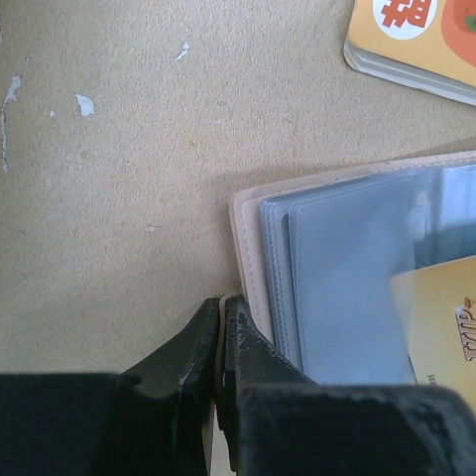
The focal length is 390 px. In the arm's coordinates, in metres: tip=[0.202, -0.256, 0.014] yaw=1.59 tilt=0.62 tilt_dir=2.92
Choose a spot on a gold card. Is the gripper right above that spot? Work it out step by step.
Gold card: pixel (466, 349)
Spot straight below the gripper: (223, 302)
Offset right in the image ~ 0.099 m
Offset up in the image ~ -0.021 m
Image right, in the arm's axes = (cos(yaw), sin(yaw)) = (cos(1.59), sin(1.59)) = (-0.019, 1.000)
Image up, in the arm's axes = (-sin(yaw), cos(yaw)) = (-1.000, -0.019)
Move = offset right * image right + offset up * image up = 0.099 * (-0.019, 1.000) + (-0.021) * (-1.000, -0.019) = (0.019, 0.099) m
Target = tip + move = (0.202, -0.256) + (0.019, 0.099) = (0.221, -0.157) m
Distance to move = sqrt(0.019**2 + 0.099**2) = 0.101 m
Lined up (within 0.02 m)? 0.101 >= 0.02, so no
